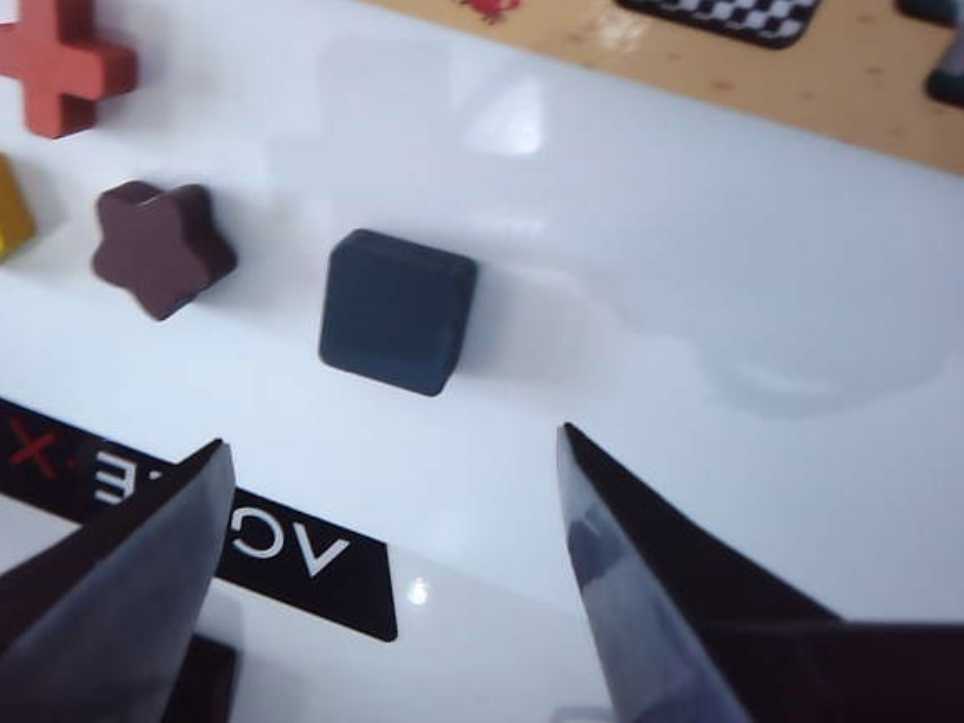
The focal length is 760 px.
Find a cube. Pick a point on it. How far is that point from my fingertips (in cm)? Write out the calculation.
Where the fingertips would meet: pixel (391, 453), depth ≈ 13.7 cm
Cube: pixel (394, 311), depth ≈ 17.3 cm
Ahead = object depth - fingertip depth = 17.3 - 13.7 = 3.6 cm
Right of the fingertips ≈ -0.2 cm
Down from the fingertips ≈ -2.6 cm
Total distance = √(ahead² + right² + down²) = √(3.6² + (-0.2)² + (-2.6)²) = 4.4 cm
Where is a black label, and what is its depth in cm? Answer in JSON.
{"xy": [327, 582], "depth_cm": 29.2}
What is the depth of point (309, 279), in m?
0.191
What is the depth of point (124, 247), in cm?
18.6
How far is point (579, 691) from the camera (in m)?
0.276
